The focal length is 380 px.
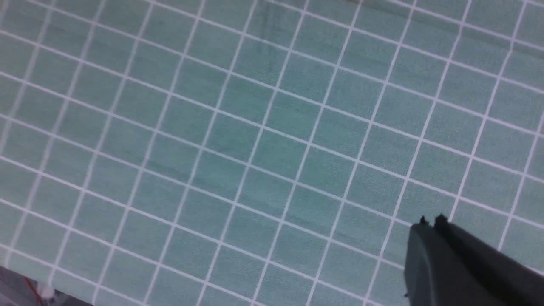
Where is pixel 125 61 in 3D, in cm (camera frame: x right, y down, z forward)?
(-15.9, -10.1, 39.6)

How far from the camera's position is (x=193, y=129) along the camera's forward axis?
38.4 cm

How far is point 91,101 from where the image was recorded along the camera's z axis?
15.65 inches

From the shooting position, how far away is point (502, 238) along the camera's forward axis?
339 mm

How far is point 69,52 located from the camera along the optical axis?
40.0 cm

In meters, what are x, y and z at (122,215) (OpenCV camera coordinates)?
(-0.158, 0.056, 0.388)

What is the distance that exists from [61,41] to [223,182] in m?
0.225

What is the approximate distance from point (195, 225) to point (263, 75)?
162 mm

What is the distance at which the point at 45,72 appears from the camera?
15.90 inches

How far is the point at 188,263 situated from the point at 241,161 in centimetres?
11.2

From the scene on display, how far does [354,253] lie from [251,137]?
0.146 m

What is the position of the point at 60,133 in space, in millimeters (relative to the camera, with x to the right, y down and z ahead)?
(-227, -27, 400)

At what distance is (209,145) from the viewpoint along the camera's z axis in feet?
1.248

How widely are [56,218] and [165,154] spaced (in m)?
0.130

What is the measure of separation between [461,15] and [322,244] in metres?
0.248

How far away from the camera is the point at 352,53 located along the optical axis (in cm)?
36.8

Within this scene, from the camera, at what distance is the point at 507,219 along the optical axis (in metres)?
0.339

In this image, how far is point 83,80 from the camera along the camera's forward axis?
40.0 centimetres
